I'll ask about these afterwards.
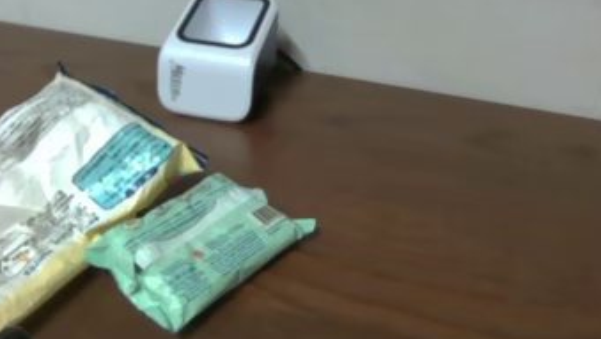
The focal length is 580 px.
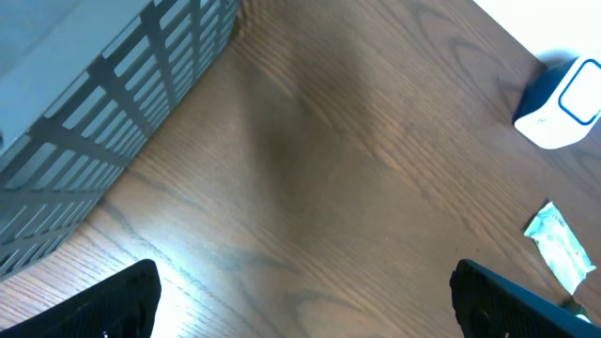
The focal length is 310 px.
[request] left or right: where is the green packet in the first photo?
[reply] left
